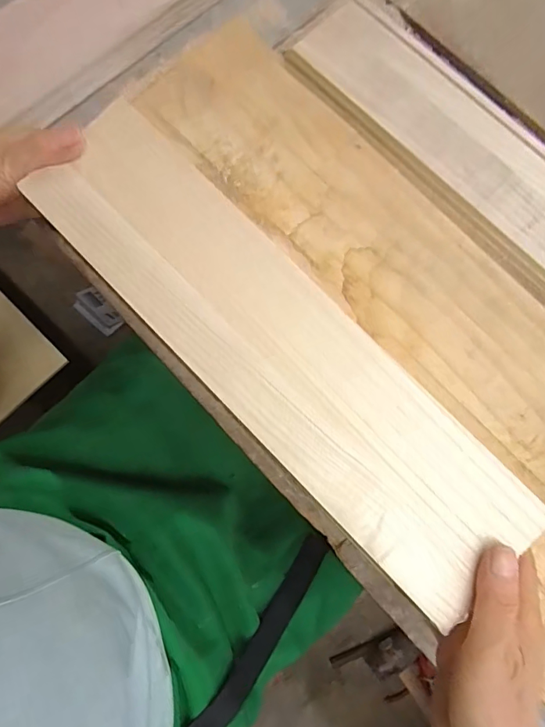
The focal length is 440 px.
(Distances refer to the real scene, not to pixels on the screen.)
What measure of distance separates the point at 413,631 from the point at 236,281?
31.0 centimetres

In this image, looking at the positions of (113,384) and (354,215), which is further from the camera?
(113,384)

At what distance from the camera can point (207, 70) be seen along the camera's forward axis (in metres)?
0.47

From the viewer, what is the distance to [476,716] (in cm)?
20.8

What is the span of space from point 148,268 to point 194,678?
328 mm

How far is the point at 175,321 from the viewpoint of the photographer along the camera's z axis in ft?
0.95

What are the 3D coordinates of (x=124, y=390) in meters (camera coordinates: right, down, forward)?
(-0.154, 0.030, 0.455)

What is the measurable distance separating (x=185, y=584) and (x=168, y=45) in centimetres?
52.8

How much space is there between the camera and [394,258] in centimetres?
41.2

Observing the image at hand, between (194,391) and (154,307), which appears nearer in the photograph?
(154,307)

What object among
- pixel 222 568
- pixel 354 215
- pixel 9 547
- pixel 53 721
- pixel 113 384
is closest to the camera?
pixel 53 721

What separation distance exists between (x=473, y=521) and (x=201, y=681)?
264mm

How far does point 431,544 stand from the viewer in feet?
0.82

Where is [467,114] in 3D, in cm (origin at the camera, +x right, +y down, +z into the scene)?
(18.4, -23.1, 44.6)

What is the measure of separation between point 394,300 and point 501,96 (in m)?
0.26

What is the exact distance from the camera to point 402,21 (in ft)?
1.65

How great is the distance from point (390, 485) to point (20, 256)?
115.7 cm

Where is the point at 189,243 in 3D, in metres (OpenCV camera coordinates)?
(-0.055, -0.076, 0.300)

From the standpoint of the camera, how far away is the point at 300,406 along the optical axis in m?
0.27

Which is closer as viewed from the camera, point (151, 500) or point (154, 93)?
point (151, 500)

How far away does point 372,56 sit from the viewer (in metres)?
0.45

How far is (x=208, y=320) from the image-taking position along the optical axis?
0.29 meters

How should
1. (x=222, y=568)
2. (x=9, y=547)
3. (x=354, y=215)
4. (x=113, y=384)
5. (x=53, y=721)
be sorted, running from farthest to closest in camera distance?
(x=113, y=384) > (x=354, y=215) > (x=222, y=568) > (x=9, y=547) > (x=53, y=721)
